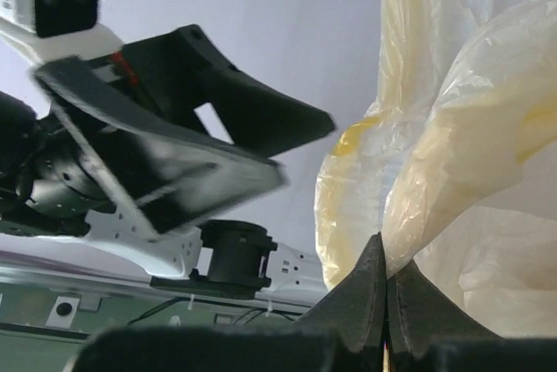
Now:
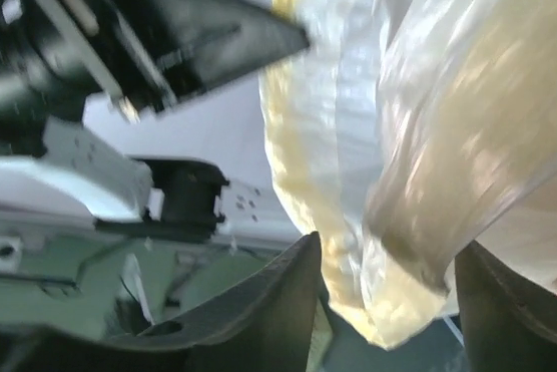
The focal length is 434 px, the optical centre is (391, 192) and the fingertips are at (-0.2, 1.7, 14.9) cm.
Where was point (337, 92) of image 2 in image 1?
[380, 192]
